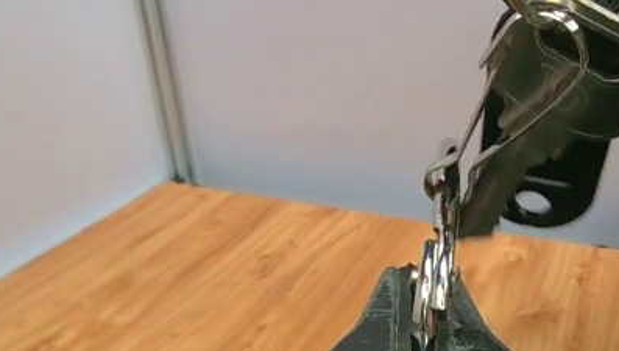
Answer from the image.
Query: Along the viewing direction, how far away is the point at (254, 130)? Use centimetres. A rough figure will do.
Result: ~101 centimeters
Query: Distance of the point at (125, 47) from the lens? Use centimetres. A rough figure will do.
Result: ~98 centimeters
Query: I want to know how far the point at (279, 122) is from the camera. Use centimetres. A rough figure will do.
Result: ~98 centimeters
Query: Camera-to-point at (301, 16) range? Use centimetres. A rough figure will do.
Result: ~90 centimeters
Query: Roughly how far is the point at (178, 91) from the point at (61, 86) in the actual scene? Use centimetres. A rough figure will do.
Result: ~19 centimeters
Query: For the point at (178, 91) and the point at (61, 86), whose distance to the camera is larger?
Result: the point at (178, 91)
Query: Please give distance of the point at (279, 122) from the point at (254, 130). Use centimetres. A rough figure will do.
Result: ~5 centimeters
Query: camera to the point at (279, 83) distance pls
Use centimetres. A rough figure will do.
Result: ~96 centimeters
